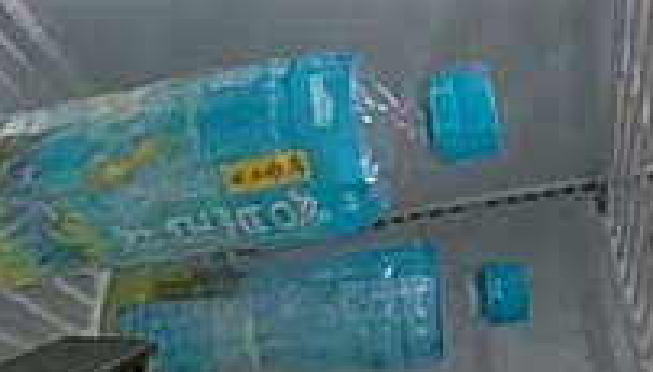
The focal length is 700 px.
Query: Okay, the point at (150, 302) versus the point at (547, 118): which one's closer to the camera? Use a full sentence.
Result: For the point at (150, 302) versus the point at (547, 118), closer to the camera is the point at (150, 302).
Query: Give the depth of the point at (43, 14) relative to the camera. Give it in cm. Round it. Use a full sentence.
Result: The point at (43, 14) is at a depth of 35 centimetres.
Query: Is it the point at (140, 182) or the point at (256, 321) that's closer to the camera? Use a full sentence.
Result: Checking the point at (140, 182) against the point at (256, 321), the one with less depth is the point at (140, 182).
Query: How far does the point at (202, 221) lie from the point of view of this shot? Give it in cm. Round it. Use a full sentence.
Result: The z-distance from the camera to the point at (202, 221) is 24 centimetres.
Query: What depth does the camera see the point at (544, 40) at? Give it in cm. Round it. Use a full sentence.
Result: The distance from the camera to the point at (544, 40) is 37 centimetres.
